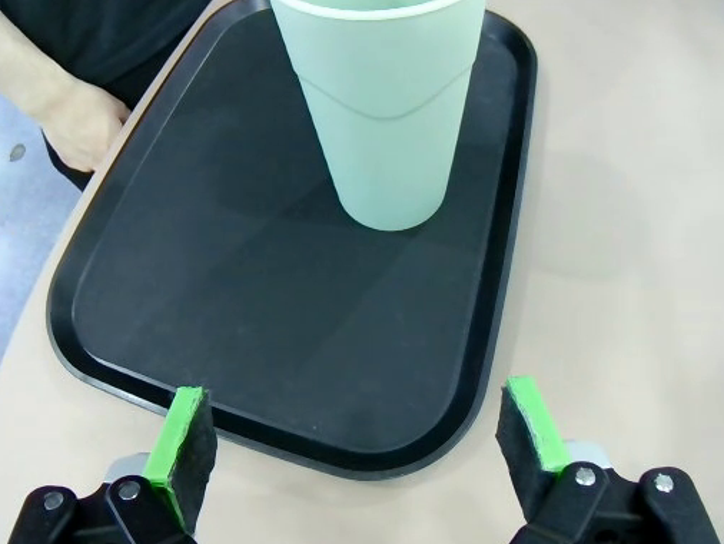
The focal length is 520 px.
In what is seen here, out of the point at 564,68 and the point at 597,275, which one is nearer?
the point at 597,275

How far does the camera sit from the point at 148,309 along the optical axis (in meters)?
0.289

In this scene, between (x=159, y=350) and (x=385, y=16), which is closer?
(x=385, y=16)

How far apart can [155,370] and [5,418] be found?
11.8cm

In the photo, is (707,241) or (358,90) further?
(707,241)

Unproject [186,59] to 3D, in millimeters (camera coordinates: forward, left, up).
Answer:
(371, 139, 167)

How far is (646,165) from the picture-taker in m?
0.309

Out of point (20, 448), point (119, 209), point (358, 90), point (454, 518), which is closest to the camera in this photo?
point (358, 90)

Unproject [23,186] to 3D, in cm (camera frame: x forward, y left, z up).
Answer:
(148.5, 115.0, 27.9)

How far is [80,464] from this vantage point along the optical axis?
254 mm

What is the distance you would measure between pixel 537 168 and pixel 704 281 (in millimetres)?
130

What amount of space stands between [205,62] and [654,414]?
395 millimetres

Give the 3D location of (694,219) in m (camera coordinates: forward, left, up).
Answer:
(0.290, -0.218, 0.032)

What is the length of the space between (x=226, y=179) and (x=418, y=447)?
201 millimetres

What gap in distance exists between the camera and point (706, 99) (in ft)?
1.090

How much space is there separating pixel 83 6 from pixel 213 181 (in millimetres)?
248

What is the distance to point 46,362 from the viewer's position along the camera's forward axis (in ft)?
0.923

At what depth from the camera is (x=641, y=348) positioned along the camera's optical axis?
0.852ft

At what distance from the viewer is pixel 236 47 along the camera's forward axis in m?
0.378

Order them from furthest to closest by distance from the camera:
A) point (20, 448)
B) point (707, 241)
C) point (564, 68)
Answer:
point (564, 68)
point (707, 241)
point (20, 448)

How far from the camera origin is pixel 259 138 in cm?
33.5

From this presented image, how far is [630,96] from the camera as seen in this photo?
0.335 metres

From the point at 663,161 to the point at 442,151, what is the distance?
18.3 centimetres
